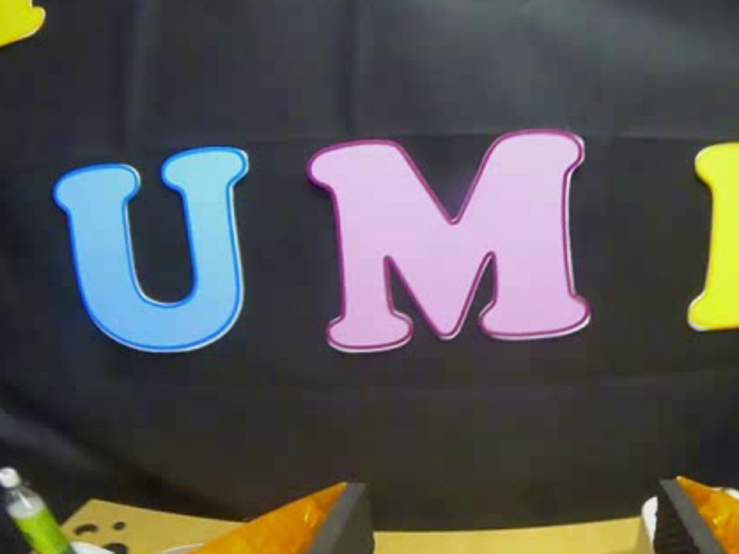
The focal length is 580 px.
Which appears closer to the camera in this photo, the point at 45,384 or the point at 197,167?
the point at 197,167

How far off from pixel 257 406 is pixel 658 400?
0.59 meters

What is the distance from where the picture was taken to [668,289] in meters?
0.72

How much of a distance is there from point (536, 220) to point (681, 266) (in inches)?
8.71

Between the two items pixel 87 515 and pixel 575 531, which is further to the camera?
pixel 87 515

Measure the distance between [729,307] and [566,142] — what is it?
36.5 cm

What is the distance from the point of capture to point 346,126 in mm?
746

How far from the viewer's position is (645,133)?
0.69 m

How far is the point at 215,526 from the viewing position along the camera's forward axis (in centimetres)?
87.1

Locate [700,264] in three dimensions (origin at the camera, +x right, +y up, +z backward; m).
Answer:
(0.455, 0.019, -0.710)

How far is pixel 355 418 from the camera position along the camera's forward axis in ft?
2.70

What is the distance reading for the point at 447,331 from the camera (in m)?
0.78

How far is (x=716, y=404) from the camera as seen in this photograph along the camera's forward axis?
0.74 meters

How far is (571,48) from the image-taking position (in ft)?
2.25

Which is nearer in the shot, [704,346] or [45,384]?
[704,346]

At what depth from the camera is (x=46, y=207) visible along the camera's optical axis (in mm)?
836

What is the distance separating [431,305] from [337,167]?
0.800 ft

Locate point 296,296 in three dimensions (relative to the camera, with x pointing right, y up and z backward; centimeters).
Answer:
(-10.1, -3.0, -79.7)

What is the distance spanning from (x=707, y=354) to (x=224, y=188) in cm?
74.2

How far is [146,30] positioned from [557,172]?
0.66 m

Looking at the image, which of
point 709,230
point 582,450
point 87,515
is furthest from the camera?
point 87,515

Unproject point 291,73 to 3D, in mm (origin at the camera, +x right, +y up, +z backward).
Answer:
(-118, 311, -744)

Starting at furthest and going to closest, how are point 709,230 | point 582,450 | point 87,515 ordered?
point 87,515 → point 582,450 → point 709,230
